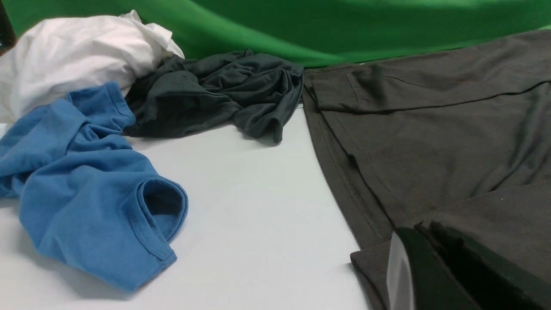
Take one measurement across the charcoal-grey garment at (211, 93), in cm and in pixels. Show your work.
True size ≈ 23.6 cm
Edge pixels: (130, 90), (300, 97)
Size in pixels = √((300 − 130)² + (97 − 90)²) = 170 px
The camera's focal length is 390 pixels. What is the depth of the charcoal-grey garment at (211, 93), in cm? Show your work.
Distance from the camera = focal length × true size ÷ size in pixels = 390 × 23.6 ÷ 170 = 54.1 cm
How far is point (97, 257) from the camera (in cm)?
30.6
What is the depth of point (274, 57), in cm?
57.6
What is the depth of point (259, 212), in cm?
37.3
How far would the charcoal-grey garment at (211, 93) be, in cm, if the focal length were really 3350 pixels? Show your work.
Distance from the camera = focal length × true size ÷ size in pixels = 3350 × 23.6 ÷ 170 = 465.1 cm
